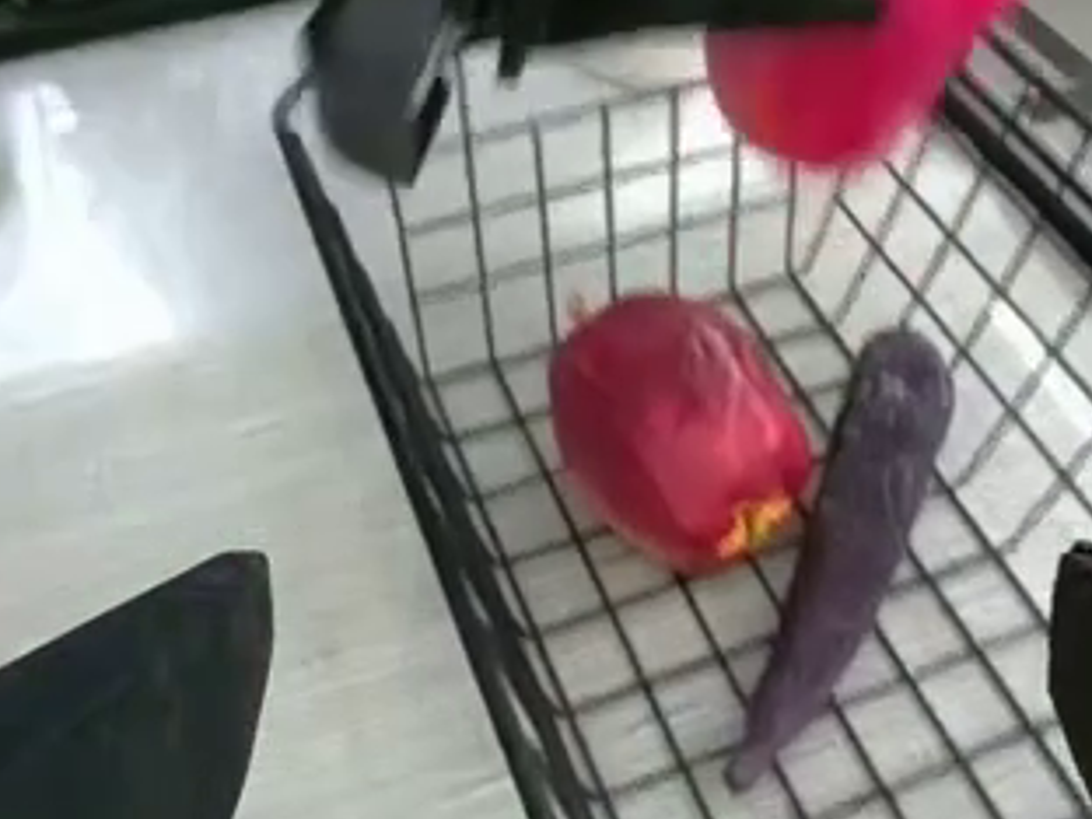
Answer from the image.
Operator: To place a cup beside the red-orange fruit at 666,428 on the side away from the dark eggplant, should it go right or left of the red-orange fruit at 666,428 in the image?
Robot: Left.
Operator: If the frame stays fixed, which way must the picture move to put the dark eggplant in the centre, right or left?
Robot: Left.
